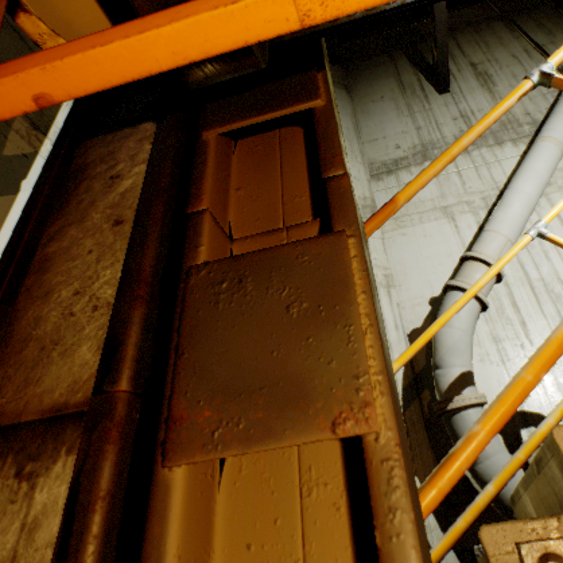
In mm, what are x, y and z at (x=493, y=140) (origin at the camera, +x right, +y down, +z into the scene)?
(4431, -2937, 8254)

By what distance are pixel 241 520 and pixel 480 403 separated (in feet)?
16.0

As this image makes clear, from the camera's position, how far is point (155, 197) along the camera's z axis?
144cm

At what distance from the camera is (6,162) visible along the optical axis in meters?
4.32

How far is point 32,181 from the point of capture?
461 cm

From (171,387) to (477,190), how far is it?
8141 millimetres

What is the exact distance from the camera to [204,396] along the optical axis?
3.21ft

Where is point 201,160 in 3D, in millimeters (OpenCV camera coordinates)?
(-262, -412, 1435)

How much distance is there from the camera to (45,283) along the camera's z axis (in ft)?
4.88

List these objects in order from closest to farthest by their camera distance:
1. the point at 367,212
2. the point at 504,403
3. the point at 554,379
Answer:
the point at 504,403 → the point at 554,379 → the point at 367,212

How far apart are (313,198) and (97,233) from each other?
2.45 ft

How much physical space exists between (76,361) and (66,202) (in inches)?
28.0

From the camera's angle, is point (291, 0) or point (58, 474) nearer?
point (291, 0)

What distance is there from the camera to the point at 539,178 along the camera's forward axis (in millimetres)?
6099

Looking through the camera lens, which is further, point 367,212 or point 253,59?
point 367,212

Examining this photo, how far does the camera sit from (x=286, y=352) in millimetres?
961

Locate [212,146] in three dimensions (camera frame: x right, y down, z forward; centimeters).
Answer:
(-23, -47, 146)

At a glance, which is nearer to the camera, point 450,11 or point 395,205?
point 395,205

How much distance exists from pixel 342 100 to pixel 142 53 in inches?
405

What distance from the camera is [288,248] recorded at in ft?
3.61

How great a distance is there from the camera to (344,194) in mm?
1152

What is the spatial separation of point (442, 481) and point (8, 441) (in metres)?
1.33

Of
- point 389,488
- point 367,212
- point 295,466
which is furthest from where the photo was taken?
point 367,212
